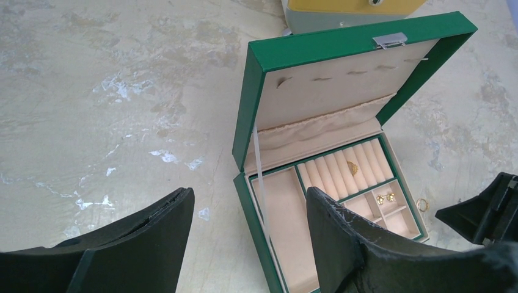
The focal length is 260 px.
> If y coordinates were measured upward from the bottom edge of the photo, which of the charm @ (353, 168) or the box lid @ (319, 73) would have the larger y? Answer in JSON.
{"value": "the box lid"}
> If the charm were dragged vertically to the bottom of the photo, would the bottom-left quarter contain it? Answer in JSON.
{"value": "no"}
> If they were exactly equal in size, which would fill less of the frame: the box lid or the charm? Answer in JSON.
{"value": "the charm"}
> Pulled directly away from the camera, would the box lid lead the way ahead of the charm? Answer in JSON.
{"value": "no"}
